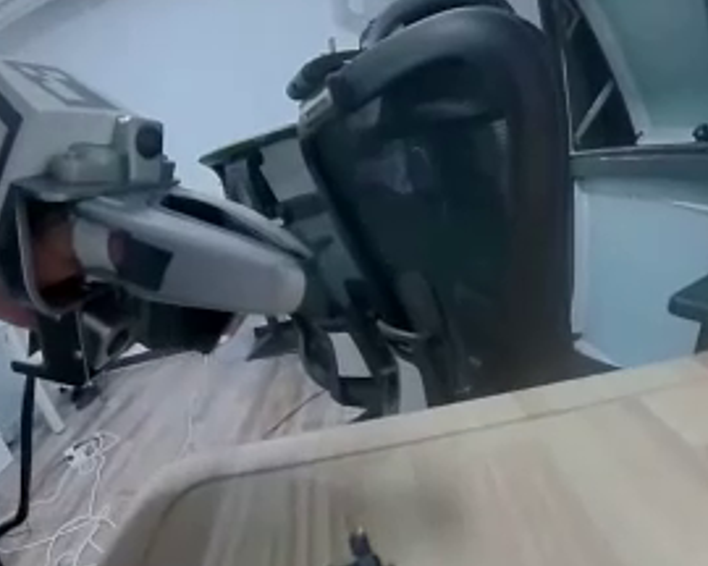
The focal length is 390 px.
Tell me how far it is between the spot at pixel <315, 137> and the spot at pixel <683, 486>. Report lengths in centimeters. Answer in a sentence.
Measured point to point, the spot at pixel <315, 137> and the spot at pixel <683, 486> are 58.8 centimeters apart.
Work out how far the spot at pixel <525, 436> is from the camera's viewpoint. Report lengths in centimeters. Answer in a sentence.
In camera coordinates, the spot at pixel <525, 436> has a depth of 20.8 centimeters.
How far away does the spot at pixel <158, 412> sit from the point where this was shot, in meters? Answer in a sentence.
From the viewpoint of this photo, the spot at pixel <158, 412> is 2.071 meters away.
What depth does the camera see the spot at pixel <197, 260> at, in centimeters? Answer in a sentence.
In camera coordinates, the spot at pixel <197, 260> has a depth of 14.9 centimeters.
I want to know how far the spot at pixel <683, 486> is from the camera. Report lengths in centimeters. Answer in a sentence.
The spot at pixel <683, 486> appears at a camera distance of 13.8 centimeters.
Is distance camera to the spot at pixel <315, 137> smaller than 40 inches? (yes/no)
Yes.
